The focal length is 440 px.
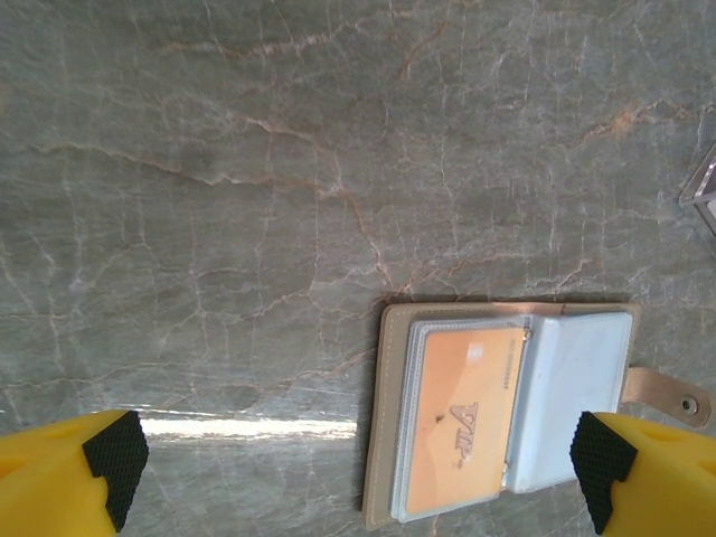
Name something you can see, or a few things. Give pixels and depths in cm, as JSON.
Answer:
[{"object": "holder", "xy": [386, 425], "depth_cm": 18.9}, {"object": "orange credit card", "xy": [464, 420], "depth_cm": 20.1}]

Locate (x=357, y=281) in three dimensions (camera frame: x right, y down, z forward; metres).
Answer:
(0.002, 0.005, 0.180)

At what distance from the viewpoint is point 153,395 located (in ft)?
0.519

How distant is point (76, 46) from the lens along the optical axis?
0.131m

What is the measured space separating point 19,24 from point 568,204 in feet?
0.737

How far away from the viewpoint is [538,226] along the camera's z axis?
211 mm

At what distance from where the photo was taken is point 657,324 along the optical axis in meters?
0.260

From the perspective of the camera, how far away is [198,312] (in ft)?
0.521

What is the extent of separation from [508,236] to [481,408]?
0.081 m

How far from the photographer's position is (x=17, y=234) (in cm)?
13.4

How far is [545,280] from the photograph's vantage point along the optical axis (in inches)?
8.64

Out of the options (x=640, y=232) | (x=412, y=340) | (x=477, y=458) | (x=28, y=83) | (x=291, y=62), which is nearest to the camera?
(x=28, y=83)

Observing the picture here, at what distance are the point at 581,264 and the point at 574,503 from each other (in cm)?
14.9

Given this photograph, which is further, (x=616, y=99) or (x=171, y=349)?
(x=616, y=99)

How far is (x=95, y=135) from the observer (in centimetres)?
13.7

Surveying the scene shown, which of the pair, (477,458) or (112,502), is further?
(477,458)

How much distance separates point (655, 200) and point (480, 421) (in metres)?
0.156

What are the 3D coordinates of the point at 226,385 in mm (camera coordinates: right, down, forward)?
(-48, 44, 168)
